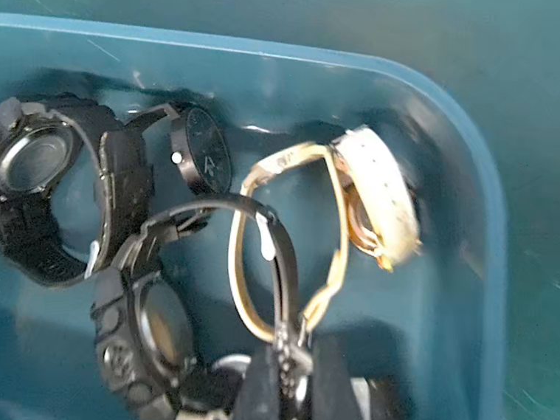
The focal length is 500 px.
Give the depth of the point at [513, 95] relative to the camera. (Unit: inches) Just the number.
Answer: 9.1
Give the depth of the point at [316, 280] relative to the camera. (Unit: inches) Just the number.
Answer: 9.0
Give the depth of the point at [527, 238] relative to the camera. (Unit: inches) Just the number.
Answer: 8.8
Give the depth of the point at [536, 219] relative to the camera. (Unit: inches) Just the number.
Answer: 8.9
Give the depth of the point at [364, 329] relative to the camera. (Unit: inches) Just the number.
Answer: 8.9
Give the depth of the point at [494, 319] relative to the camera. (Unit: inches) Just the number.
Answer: 6.4
